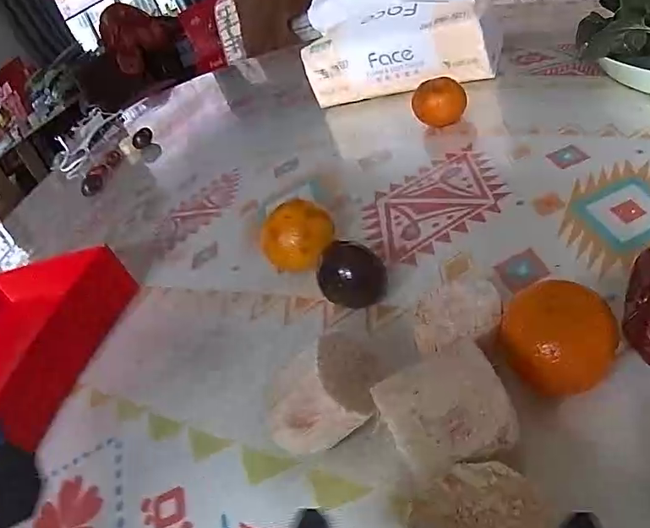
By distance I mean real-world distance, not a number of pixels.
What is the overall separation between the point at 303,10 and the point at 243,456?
35.91 inches

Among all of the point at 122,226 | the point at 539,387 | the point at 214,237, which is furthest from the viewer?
the point at 122,226

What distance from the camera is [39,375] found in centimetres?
24.7

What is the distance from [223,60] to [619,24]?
2809 mm

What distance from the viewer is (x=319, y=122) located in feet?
1.311

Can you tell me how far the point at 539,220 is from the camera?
0.206 meters

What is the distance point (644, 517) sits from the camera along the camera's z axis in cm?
9.9

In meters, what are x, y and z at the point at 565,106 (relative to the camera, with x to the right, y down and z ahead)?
(0.137, -0.102, 0.281)

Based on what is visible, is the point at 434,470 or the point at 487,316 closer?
the point at 434,470

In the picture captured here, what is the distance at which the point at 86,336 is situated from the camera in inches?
10.83

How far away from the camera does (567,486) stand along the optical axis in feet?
0.380

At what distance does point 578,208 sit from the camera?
20.2 centimetres

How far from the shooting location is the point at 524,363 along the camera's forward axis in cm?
13.2

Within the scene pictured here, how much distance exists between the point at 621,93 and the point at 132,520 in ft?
1.127

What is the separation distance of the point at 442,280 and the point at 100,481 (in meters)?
0.168

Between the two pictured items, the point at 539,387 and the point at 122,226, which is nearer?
the point at 539,387

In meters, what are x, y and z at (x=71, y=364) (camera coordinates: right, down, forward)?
(-0.145, 0.047, 0.265)
